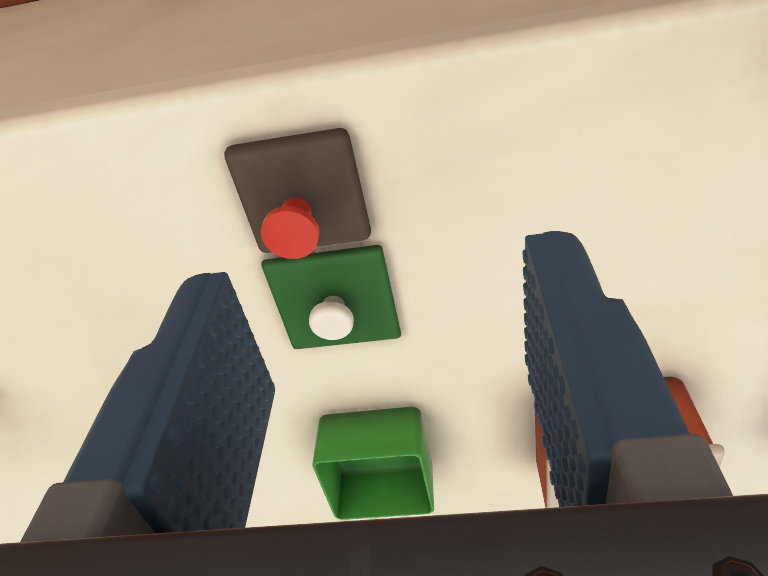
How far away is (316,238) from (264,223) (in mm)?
33

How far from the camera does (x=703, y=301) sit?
0.464m

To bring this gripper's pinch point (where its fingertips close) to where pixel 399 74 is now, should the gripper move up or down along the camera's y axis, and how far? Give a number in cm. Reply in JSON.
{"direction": "up", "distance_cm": 13.8}

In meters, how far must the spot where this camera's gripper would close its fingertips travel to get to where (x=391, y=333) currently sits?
0.355

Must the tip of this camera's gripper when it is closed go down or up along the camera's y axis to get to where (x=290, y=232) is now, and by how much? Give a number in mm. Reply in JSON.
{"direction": "up", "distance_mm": 42}

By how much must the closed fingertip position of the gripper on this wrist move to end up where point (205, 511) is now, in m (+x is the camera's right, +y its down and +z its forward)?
(-0.031, 0.031, -0.031)

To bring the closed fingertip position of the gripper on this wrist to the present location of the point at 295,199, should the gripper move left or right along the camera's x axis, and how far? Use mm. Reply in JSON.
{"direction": "left", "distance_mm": 58}

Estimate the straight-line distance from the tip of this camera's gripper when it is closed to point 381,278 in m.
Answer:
0.318

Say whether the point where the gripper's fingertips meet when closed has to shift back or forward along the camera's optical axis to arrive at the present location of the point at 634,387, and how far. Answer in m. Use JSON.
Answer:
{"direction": "back", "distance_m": 0.050}

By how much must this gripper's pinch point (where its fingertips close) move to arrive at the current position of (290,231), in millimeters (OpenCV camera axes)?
(-58, -42, 231)

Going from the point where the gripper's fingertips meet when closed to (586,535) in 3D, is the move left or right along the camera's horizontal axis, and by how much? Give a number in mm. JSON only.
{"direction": "right", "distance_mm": 20}

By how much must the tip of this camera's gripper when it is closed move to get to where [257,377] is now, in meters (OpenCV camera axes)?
(-0.029, 0.013, 0.003)

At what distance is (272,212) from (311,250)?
0.034 meters

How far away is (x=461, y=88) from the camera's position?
1.191 feet

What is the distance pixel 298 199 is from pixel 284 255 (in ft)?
0.126

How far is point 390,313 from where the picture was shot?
0.471 metres

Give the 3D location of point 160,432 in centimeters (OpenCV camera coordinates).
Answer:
(-3.5, 2.2, 9.1)

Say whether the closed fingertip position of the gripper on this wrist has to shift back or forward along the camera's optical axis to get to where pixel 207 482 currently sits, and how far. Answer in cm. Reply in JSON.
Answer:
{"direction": "back", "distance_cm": 2.9}

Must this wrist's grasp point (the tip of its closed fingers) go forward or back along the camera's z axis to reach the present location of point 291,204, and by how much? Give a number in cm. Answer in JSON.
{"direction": "forward", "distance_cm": 24.5}

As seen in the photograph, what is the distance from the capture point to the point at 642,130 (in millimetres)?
376
